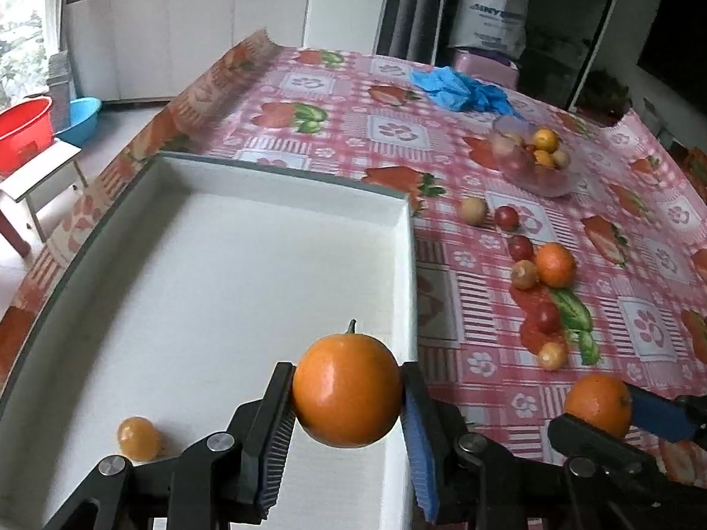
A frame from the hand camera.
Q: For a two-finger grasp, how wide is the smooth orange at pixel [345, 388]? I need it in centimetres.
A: 3.2
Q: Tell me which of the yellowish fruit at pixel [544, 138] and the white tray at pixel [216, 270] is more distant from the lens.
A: yellowish fruit
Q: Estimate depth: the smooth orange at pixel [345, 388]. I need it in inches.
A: 3.8
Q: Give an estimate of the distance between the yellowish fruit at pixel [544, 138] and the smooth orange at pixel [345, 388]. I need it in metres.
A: 0.423
